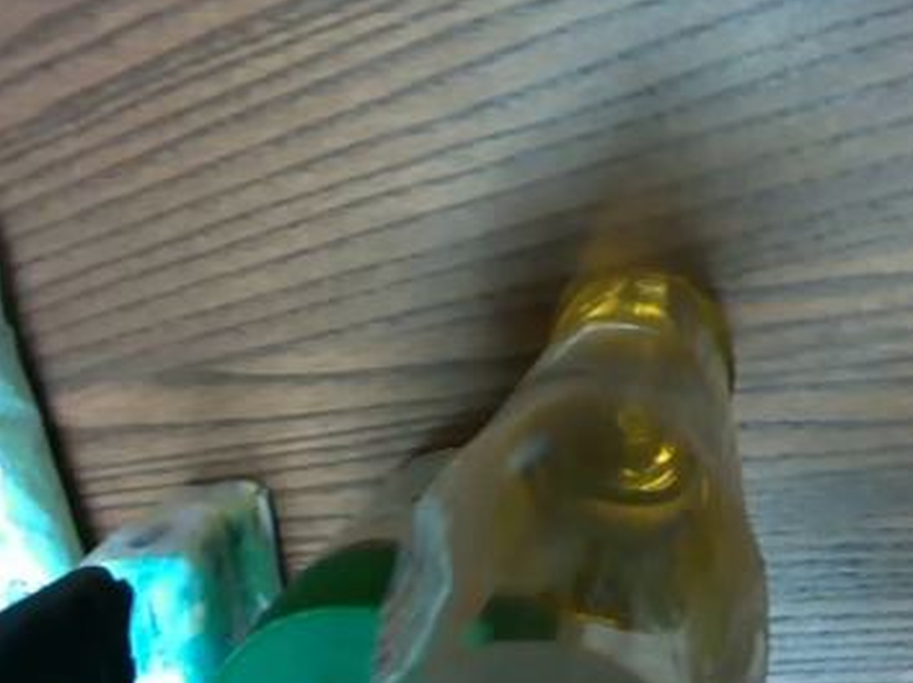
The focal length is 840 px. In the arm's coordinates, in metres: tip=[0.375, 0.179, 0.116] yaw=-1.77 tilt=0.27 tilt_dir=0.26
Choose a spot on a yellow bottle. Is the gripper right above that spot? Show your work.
Yellow bottle: pixel (580, 516)
Where the gripper would land: (630, 359)
Error right in the picture ≈ 0.001 m
Error up in the picture ≈ 0.014 m (measured in the arm's xy plane; from this camera angle, the point appears below the landing spot)
Picture right, in the arm's axes = (cos(yaw), sin(yaw)) = (cos(-1.77), sin(-1.77)) = (-0.198, -0.980)
Picture up, in the arm's axes = (-sin(yaw), cos(yaw)) = (0.980, -0.198)
Move = error right · picture right + error up · picture up = 0.001 · (-0.198, -0.980) + 0.014 · (0.980, -0.198) = (0.014, -0.004) m
Goal = tip + move = (0.375, 0.179) + (0.014, -0.004) = (0.389, 0.175) m
Distance to move = √(0.014² + (-0.004)²) = 0.015 m
Lined up (within 0.02 m)? 0.015 < 0.02, so yes
